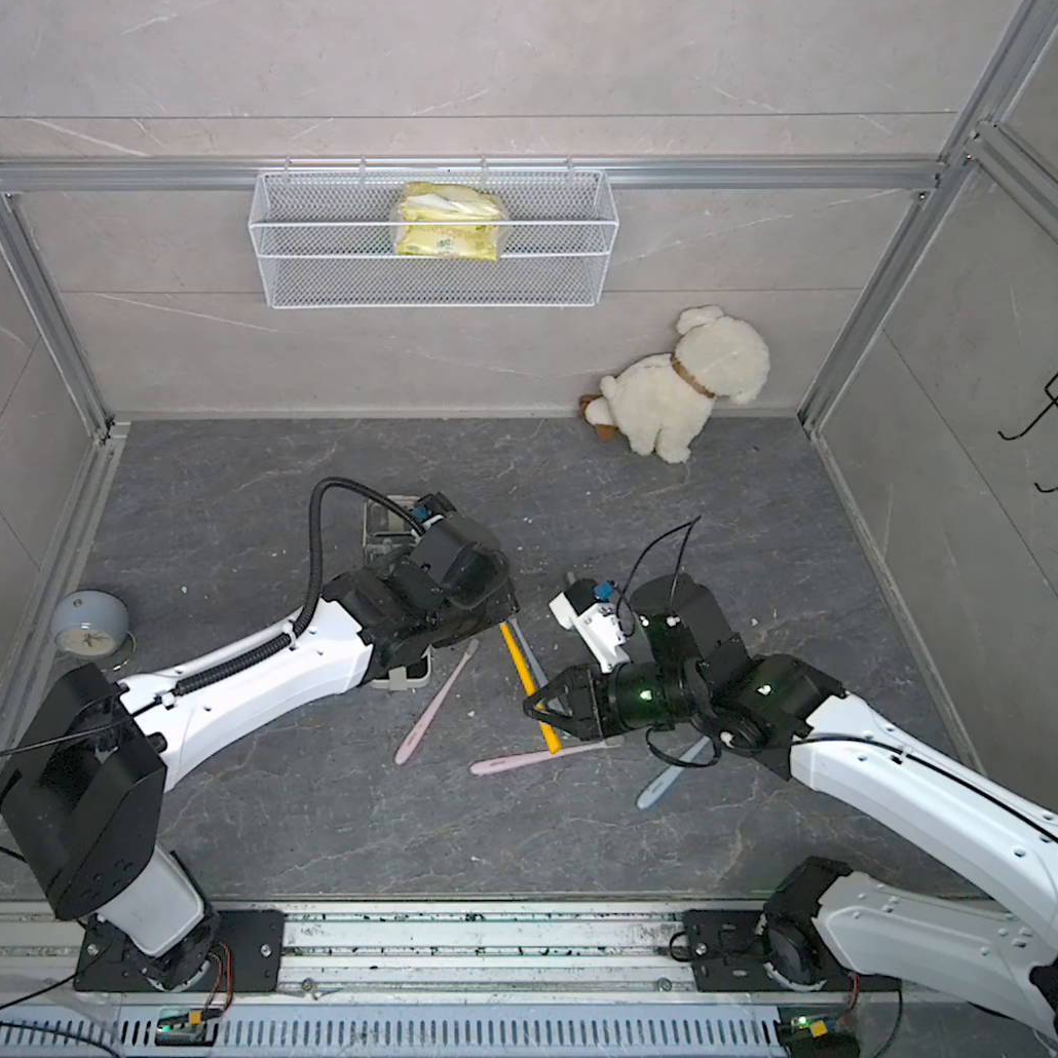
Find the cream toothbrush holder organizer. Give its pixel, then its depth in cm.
(395, 530), 108.0 cm
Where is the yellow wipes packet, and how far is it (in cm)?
(455, 220), 89.2 cm
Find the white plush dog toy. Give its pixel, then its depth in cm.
(659, 404), 111.5 cm
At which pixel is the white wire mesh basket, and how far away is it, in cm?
(558, 243), 90.7 cm
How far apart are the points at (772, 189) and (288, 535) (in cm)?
80.1
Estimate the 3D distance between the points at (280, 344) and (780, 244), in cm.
73.0
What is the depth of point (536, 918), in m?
0.785
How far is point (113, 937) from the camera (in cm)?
75.8
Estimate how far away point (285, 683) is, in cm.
51.9
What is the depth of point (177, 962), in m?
0.650
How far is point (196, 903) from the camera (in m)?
0.633
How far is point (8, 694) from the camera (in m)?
0.988
